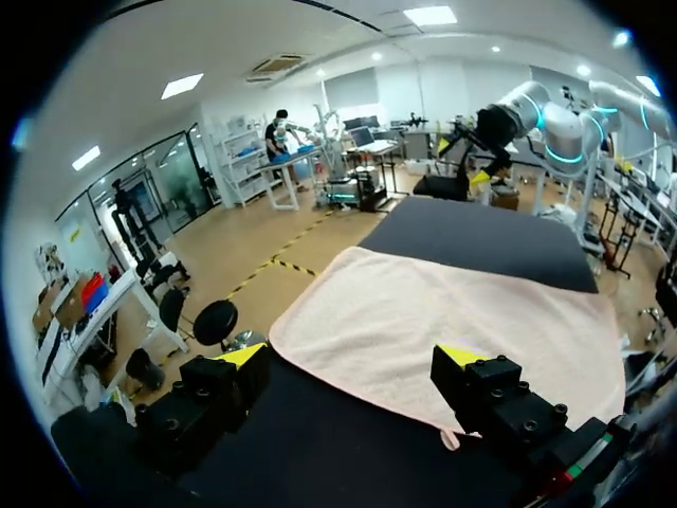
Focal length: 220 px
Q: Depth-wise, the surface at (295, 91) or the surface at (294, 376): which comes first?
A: The surface at (294, 376)
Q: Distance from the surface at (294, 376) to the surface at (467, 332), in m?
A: 0.30 m
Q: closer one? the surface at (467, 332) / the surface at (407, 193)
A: The surface at (467, 332)
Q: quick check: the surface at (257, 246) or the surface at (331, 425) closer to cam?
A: The surface at (331, 425)
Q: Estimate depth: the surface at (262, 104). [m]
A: 3.16 m
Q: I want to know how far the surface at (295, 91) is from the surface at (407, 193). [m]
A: 3.26 m
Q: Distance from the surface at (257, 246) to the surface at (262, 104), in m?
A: 2.91 m
